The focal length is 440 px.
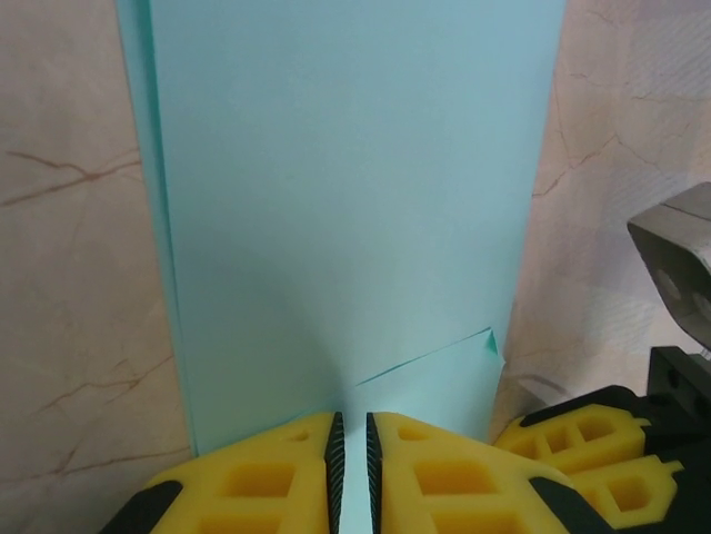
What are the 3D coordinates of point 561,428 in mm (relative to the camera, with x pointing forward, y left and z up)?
(145, -71, -54)

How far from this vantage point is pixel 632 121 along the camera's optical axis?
165mm

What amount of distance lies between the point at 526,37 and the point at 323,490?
0.108m

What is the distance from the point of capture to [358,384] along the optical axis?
96 millimetres

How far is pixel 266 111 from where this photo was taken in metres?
0.065

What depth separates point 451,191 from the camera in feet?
0.330

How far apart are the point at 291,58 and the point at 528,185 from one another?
8.3cm

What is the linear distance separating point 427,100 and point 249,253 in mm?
48

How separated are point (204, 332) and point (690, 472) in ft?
0.415

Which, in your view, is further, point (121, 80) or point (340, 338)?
point (340, 338)

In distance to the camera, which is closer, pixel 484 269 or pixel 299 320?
pixel 299 320

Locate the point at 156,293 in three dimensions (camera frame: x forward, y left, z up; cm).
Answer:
(6.1, 2.7, -0.3)

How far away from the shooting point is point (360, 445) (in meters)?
0.101

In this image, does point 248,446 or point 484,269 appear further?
point 484,269

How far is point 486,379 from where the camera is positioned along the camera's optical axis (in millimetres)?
137

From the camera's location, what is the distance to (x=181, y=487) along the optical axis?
62 mm

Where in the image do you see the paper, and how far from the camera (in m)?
(346, 200), 0.080 m

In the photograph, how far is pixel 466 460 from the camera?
0.228ft
